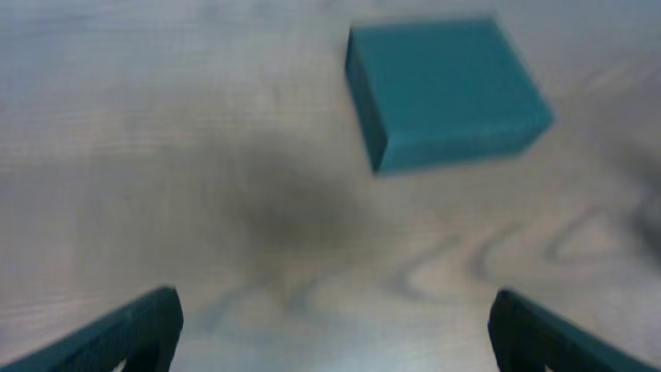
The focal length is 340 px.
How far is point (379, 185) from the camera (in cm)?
42.0
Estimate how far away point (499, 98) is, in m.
0.384
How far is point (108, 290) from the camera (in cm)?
34.2
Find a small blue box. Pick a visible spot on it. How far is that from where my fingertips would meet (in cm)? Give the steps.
Where the fingertips would meet: at (330, 305), depth ~ 9.5 cm
Small blue box: at (450, 106), depth ~ 37.4 cm
Forward = object depth - fingertip depth = 37.4 - 9.5 = 27.9 cm
Right of the fingertips ~ 13.2 cm
Down from the fingertips ~ -12.3 cm
Straight-line distance = sqrt(forward**2 + right**2 + down**2) = sqrt(27.9**2 + 13.2**2 + (-12.3)**2) = 33.2 cm
